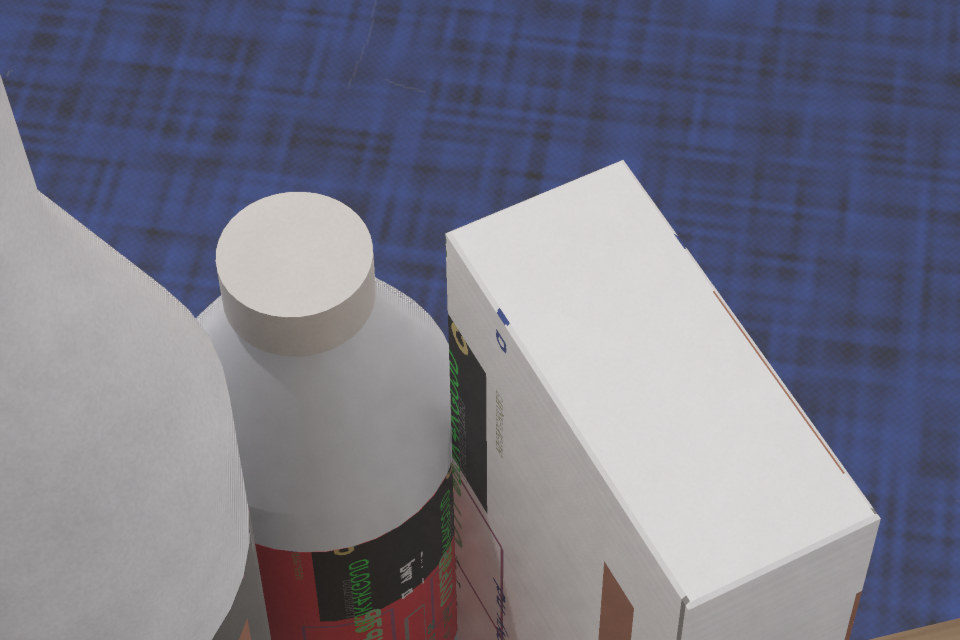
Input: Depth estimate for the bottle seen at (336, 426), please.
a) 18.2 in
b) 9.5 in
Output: a) 18.2 in
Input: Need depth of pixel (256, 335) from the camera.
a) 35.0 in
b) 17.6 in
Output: b) 17.6 in
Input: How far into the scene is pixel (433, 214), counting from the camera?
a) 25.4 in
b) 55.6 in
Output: a) 25.4 in
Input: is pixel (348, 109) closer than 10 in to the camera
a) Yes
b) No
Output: b) No
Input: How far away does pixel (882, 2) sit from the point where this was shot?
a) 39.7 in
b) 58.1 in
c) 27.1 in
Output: c) 27.1 in
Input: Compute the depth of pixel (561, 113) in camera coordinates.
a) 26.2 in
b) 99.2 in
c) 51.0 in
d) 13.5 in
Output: a) 26.2 in
